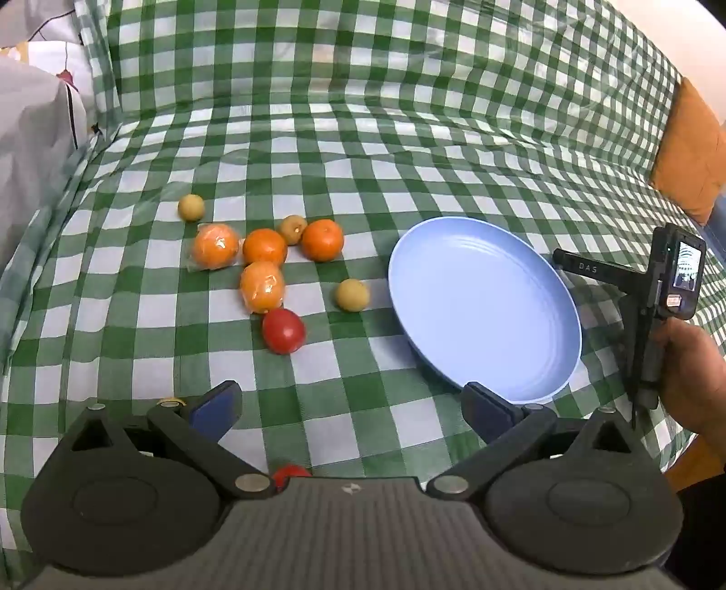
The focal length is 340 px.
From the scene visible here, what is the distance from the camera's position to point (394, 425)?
8.55 inches

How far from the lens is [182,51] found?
34.1 cm

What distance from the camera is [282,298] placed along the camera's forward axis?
0.826 ft

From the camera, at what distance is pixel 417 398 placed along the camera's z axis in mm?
231

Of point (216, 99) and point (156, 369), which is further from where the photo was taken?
point (216, 99)

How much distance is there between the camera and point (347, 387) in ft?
0.75

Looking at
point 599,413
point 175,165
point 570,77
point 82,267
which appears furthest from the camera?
point 570,77

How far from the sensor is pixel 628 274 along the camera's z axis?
0.830 ft

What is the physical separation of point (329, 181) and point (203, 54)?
11.80 inches

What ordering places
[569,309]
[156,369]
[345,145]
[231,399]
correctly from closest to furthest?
1. [231,399]
2. [156,369]
3. [569,309]
4. [345,145]

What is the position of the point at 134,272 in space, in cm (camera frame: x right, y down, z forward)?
(-19.0, -2.6, 24.6)

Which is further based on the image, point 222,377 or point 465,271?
point 465,271

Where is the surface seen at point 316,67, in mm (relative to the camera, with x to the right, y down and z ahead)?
(-58, -363, 426)

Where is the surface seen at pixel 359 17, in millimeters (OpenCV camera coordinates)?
(8, -435, 376)

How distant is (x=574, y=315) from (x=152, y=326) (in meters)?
0.38

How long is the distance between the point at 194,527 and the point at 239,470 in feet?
0.06

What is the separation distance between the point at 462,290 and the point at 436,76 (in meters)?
0.42

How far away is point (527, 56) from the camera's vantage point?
1.472ft

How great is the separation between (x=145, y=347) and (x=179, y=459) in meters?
0.18

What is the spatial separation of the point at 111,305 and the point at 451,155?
0.46 m

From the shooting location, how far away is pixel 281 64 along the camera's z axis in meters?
0.41

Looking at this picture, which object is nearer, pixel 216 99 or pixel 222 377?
pixel 222 377

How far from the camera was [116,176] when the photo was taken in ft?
0.98
